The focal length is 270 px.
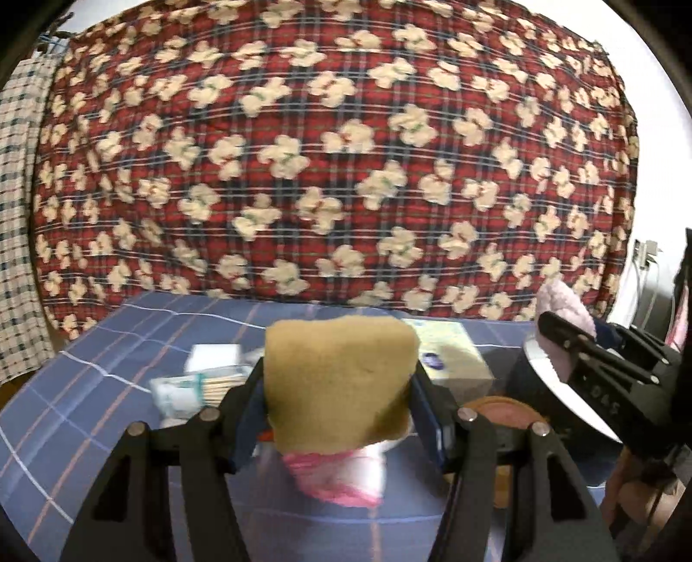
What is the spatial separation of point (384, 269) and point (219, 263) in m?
0.29

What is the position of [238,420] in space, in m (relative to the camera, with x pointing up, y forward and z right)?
(-0.039, 0.072, -0.031)

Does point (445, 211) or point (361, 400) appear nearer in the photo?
point (361, 400)

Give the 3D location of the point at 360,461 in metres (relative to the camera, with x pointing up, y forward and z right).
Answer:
(-0.118, 0.163, 0.016)

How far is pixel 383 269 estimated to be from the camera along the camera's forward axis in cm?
45.1

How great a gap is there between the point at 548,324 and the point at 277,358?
18.2 cm

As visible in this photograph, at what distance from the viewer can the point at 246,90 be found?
12.40 inches

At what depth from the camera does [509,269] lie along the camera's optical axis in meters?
0.47

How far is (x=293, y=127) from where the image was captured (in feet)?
1.14

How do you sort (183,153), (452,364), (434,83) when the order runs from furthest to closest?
(183,153), (434,83), (452,364)

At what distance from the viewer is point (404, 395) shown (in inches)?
4.08

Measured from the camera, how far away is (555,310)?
0.15 m

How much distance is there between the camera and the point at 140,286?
48.6 cm

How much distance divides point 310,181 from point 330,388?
1.160 ft

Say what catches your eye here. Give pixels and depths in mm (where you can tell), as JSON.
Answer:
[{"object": "red plaid quilt", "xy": [337, 151], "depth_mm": 360}, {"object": "tan sponge", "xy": [340, 384], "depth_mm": 98}, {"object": "tissue box", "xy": [450, 359], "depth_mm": 263}, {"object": "blue checked table", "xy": [108, 341]}]

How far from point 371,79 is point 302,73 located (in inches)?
4.44

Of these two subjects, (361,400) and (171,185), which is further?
(171,185)

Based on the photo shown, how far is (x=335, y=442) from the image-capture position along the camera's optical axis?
0.334ft
